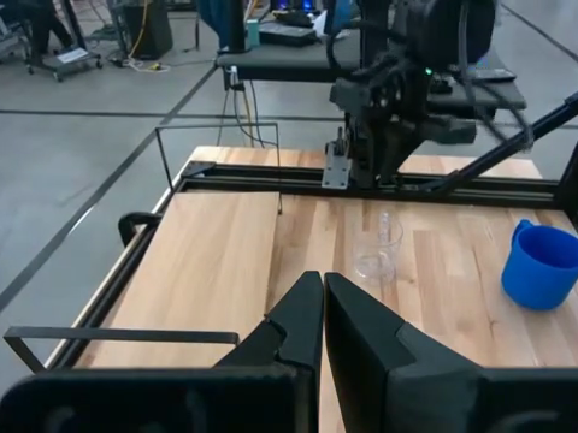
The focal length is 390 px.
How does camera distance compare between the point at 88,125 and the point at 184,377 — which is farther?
the point at 88,125

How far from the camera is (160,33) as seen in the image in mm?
4103

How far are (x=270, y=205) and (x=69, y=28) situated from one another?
466.2 cm

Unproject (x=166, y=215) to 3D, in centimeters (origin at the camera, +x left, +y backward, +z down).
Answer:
(21.2, -67.6, -0.1)

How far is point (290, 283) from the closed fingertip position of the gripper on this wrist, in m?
0.499

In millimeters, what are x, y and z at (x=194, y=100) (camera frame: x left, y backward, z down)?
(835, -3447, -1027)

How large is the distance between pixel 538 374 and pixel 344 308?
0.047m

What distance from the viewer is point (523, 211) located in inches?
28.05

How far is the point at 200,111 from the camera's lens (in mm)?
3249

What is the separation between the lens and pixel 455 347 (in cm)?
50.2

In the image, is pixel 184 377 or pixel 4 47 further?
pixel 4 47

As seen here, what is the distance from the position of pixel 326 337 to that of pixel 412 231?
0.629m

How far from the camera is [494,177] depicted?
2.542 feet

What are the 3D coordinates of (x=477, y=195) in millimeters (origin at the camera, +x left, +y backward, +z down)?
(-355, -734, -40)

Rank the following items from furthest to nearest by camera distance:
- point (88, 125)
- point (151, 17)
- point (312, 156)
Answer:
point (151, 17), point (88, 125), point (312, 156)

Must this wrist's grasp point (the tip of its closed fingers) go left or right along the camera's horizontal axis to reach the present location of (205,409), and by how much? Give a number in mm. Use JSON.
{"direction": "left", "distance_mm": 17}

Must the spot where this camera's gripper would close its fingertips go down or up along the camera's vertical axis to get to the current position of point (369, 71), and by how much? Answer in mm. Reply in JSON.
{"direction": "up", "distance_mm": 174}

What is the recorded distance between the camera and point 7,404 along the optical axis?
3.5 cm

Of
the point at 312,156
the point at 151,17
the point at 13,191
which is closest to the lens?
the point at 312,156

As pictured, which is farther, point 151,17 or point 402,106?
point 151,17

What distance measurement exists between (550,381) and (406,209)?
72.5 centimetres

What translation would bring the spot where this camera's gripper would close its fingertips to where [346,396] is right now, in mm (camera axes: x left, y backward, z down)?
(-2, 31, 16)

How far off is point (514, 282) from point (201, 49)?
15.365 ft

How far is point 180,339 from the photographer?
0.318 metres

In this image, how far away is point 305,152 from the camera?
906mm

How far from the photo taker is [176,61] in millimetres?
4365

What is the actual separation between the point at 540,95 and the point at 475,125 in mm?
3019
